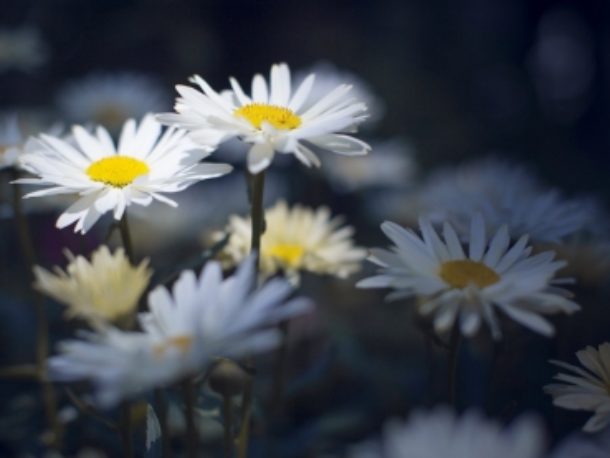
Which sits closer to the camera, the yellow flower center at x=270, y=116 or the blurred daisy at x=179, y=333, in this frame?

the blurred daisy

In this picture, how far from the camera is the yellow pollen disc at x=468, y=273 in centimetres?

28.9 centimeters

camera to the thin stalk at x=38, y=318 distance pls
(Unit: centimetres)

36.4 centimeters

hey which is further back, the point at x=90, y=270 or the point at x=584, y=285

the point at x=584, y=285

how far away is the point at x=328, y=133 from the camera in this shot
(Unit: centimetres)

29.5 centimeters

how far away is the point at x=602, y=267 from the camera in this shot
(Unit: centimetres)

37.7 centimeters

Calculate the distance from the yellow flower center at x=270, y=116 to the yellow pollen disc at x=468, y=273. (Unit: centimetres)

7.6 centimeters

